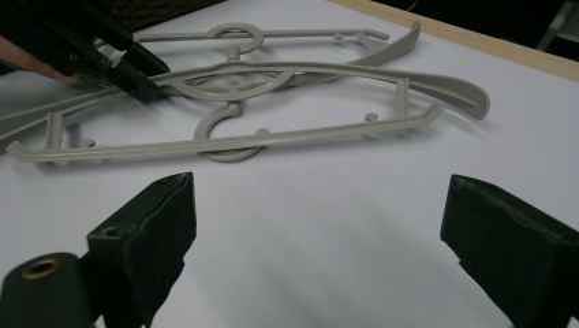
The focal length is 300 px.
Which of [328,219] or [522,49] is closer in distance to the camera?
[328,219]

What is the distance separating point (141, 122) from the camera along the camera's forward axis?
0.901 feet

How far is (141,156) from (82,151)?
0.04 meters

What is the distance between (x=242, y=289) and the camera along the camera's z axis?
0.17 m

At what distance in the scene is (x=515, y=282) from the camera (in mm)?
70

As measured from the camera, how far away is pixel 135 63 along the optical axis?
0.29 meters

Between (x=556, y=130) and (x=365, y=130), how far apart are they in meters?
0.16

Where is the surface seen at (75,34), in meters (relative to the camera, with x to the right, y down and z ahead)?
(-0.171, -0.103, 0.236)

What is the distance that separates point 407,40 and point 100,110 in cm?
33.0

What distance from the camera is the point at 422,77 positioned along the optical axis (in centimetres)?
26.6

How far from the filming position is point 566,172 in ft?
0.71

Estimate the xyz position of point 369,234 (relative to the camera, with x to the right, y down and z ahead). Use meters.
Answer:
(0.052, 0.046, 0.192)

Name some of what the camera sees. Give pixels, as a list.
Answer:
- grey hangers (232, 116)

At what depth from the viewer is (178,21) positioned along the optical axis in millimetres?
418

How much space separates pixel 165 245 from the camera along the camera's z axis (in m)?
0.07

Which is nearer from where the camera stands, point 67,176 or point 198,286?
point 198,286

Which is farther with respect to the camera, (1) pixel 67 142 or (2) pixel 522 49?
(2) pixel 522 49

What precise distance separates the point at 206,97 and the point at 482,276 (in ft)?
0.83
